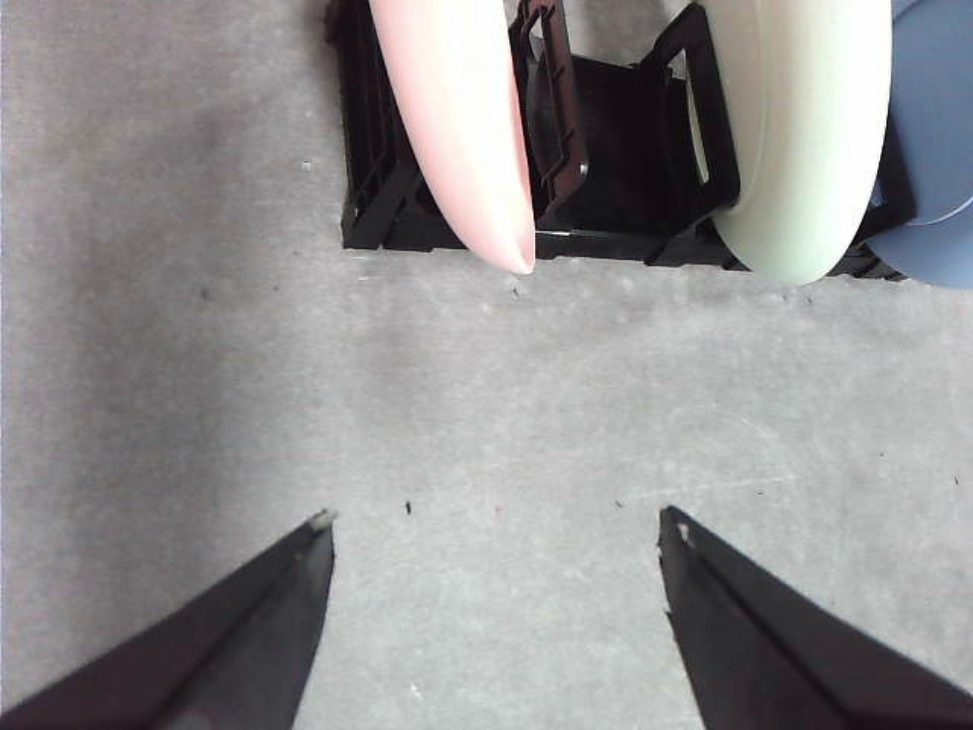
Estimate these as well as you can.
Compared with the jaws, is the black plastic dish rack located at (619, 189) on the left or the right?
Answer: right
How far forward along the approach axis does the black plastic dish rack located at (619, 189) sit relative to the gripper's fingertips?
Answer: about 28.8 centimetres
Is moving up or moving down in the wrist cam view what aims the gripper at the black plastic dish rack located at (619, 189)?
Answer: up
